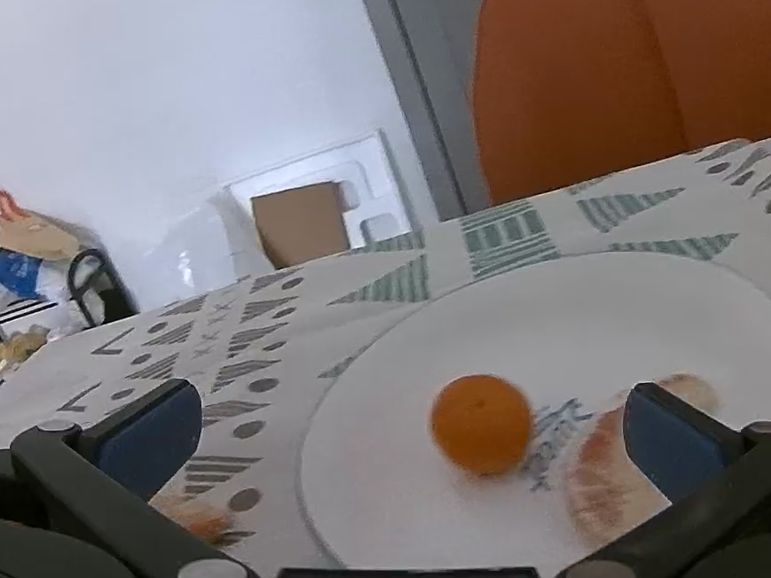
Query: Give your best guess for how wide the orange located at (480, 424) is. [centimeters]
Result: 4.2cm or so.
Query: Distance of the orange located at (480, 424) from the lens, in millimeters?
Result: Somewhere near 255mm.
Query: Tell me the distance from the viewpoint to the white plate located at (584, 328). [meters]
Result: 0.311m from the camera.
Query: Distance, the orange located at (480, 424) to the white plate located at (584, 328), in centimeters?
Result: About 8.5cm, straight-line.
